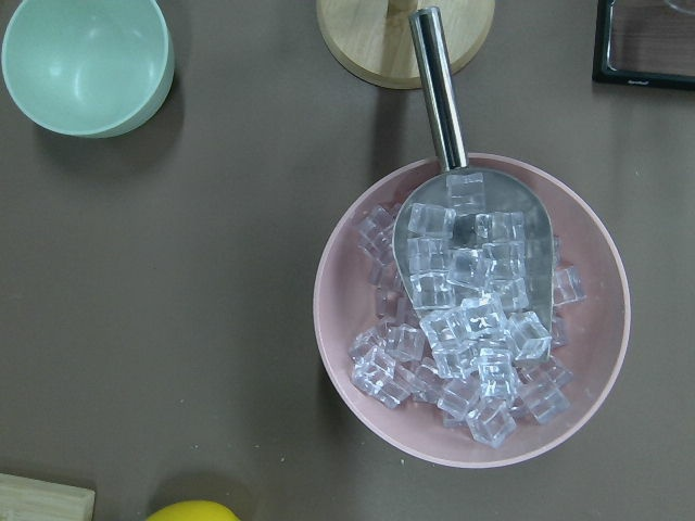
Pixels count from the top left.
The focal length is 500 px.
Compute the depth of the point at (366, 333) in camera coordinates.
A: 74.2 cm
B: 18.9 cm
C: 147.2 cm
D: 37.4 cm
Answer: D
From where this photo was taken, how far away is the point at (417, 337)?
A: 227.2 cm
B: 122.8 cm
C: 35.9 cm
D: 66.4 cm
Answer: C
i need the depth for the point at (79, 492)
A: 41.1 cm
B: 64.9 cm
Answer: A
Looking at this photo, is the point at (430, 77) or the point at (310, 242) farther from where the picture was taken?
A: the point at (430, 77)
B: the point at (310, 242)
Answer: B
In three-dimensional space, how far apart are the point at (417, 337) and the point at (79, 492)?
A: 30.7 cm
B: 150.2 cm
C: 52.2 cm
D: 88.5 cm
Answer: A
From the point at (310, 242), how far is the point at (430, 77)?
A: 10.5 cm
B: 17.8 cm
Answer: B
